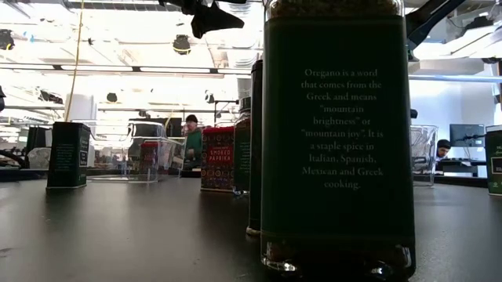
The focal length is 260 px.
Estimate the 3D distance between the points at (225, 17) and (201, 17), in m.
0.04
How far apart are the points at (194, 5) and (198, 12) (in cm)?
2.7
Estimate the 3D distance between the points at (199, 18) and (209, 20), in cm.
2.0
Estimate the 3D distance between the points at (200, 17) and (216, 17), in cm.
3.1
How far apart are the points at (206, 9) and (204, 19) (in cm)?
2.3
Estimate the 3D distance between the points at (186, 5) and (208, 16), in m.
0.05
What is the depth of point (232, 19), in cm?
46.3
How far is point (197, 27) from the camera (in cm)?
48.0
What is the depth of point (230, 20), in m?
0.46
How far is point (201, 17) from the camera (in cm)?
46.8
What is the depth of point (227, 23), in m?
0.46
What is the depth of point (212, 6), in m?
0.47
